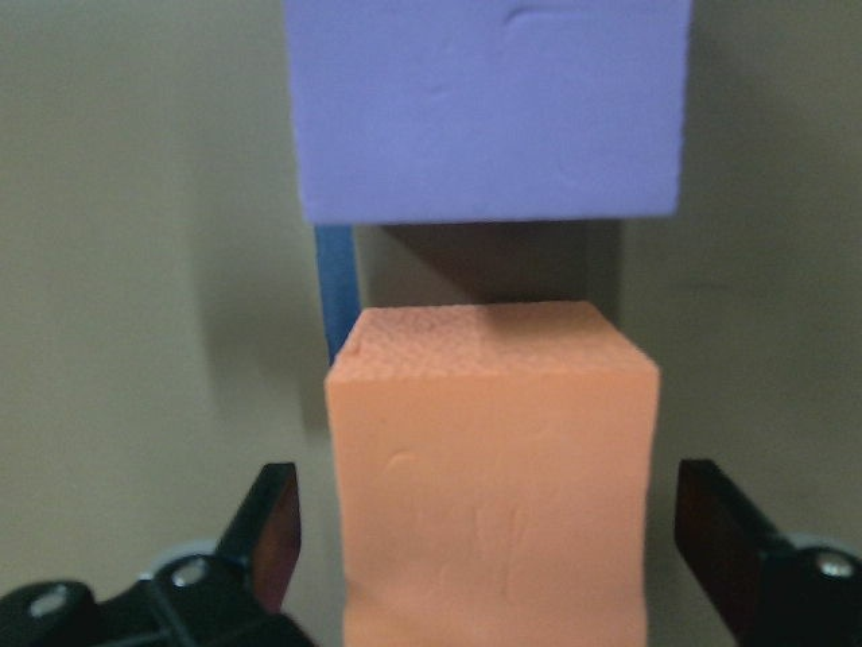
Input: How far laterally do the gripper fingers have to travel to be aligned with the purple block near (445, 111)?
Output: 1.0 centimeters to the left
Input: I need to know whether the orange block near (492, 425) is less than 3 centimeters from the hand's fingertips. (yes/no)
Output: no
